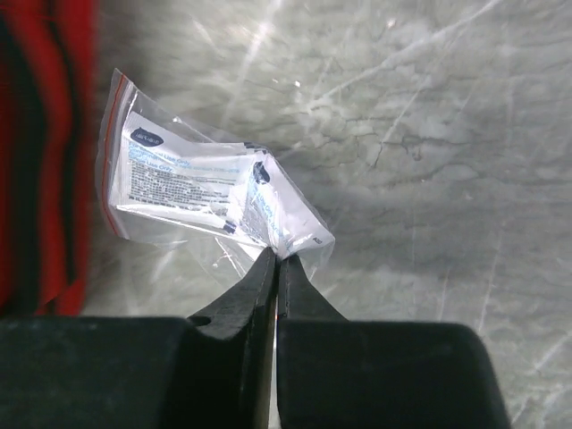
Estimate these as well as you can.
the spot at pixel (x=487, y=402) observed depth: 2.9 cm
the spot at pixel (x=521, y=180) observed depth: 16.8 cm
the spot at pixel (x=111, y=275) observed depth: 21.2 cm
